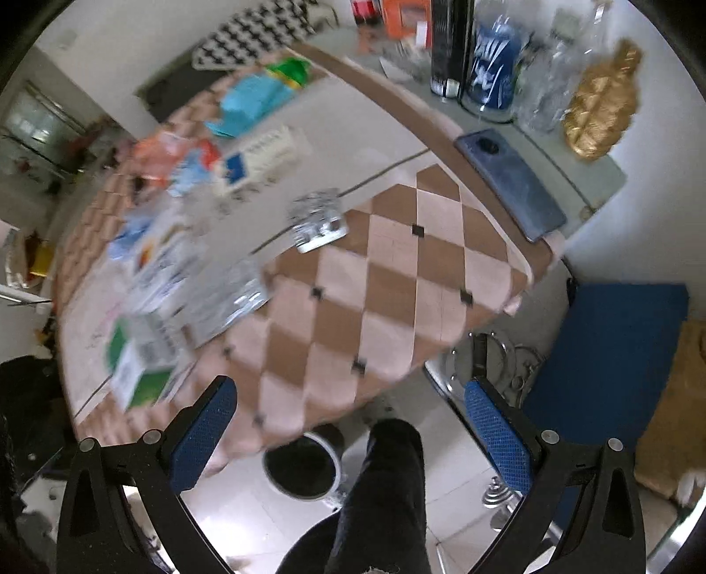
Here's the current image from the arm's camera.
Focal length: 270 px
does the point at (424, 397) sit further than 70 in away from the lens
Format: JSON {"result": false}
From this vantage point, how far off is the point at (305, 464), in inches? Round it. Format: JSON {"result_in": 31}
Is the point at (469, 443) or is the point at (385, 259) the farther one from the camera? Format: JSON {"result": "point at (469, 443)"}
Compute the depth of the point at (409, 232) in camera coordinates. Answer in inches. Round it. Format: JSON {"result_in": 11}
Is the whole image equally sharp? No, the left side looks blurrier than the middle.
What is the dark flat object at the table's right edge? A smartphone.
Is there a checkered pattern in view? Yes, there is a brown and pink checkered pattern on the tabletop.
